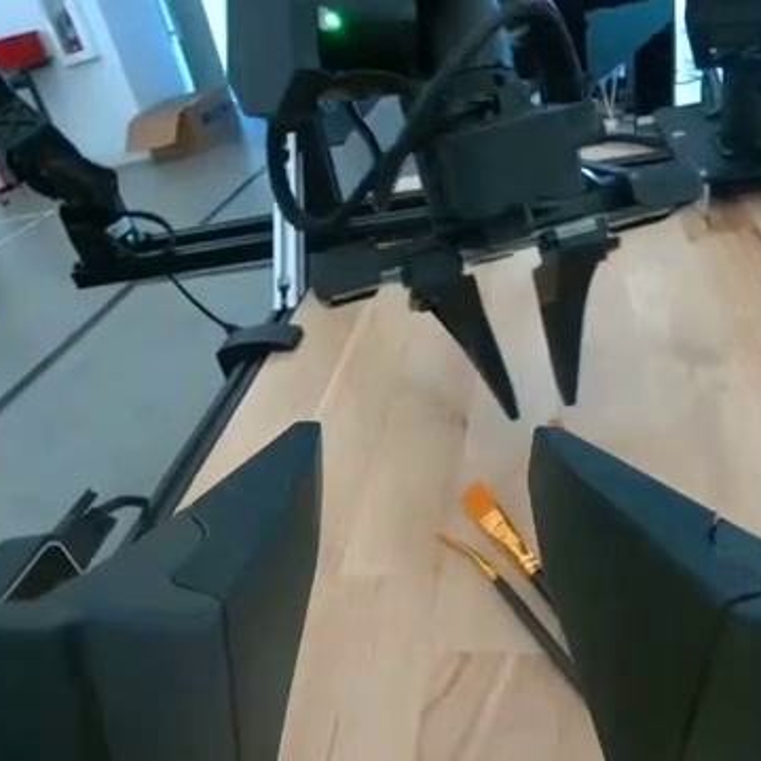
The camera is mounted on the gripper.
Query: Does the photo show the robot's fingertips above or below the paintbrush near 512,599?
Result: above
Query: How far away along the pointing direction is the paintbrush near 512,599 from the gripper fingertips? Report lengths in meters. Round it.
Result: 0.12 meters
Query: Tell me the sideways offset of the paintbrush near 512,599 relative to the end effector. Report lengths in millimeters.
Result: right: 42 millimeters
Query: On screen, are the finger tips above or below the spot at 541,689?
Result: above
